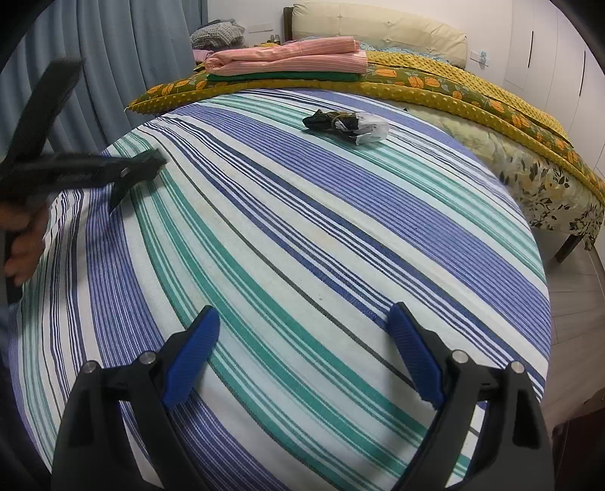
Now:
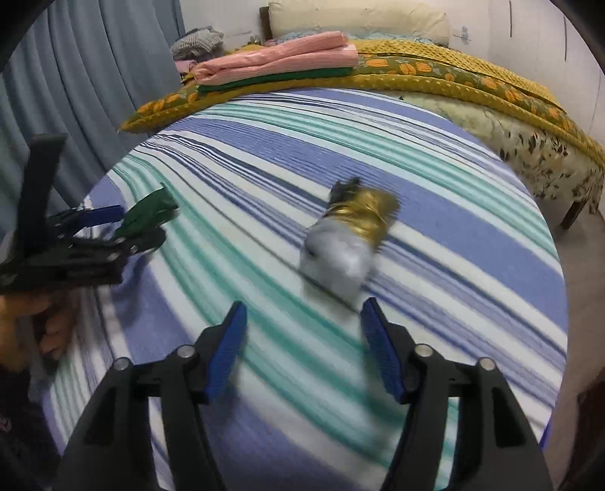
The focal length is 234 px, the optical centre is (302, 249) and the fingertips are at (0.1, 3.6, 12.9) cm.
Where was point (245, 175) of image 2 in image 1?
[234, 162]
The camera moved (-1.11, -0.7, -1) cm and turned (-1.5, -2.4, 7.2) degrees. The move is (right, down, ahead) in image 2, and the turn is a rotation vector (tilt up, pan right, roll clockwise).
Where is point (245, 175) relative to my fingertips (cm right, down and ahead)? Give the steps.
Match in image 1: (234, 162)
Lens distortion: too large to triangulate
Estimated depth ≈ 21.8 cm
Right of the camera ≈ -5.5 cm
Down from the camera ≈ -7.3 cm
From the fingertips = (right, down, depth) − fingertips = (-5.5, -7.3, 21.8) − (0.1, 3.6, 12.9) = (-5.6, -10.9, 8.9) cm
Between the fingers? no
